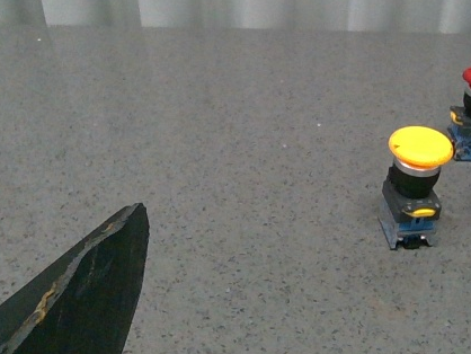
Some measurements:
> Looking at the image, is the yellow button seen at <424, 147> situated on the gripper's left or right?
right
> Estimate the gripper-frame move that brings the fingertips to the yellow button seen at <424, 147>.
right by 3.0 inches, then down by 3.2 inches, then forward by 5.8 inches
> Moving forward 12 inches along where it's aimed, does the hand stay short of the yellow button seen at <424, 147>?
no
